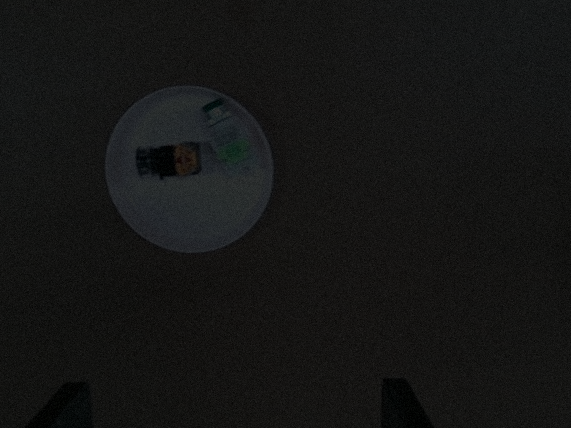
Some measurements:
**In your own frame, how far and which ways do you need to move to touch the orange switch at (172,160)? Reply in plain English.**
3.8 inches left, 3.0 inches up and 14.6 inches forward in the hand's frame.

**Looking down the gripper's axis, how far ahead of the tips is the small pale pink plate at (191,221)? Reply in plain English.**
I'd say 16.0 inches.

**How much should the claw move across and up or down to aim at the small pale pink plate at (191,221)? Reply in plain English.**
Slide 3.2 inches left and 0.3 inches up.

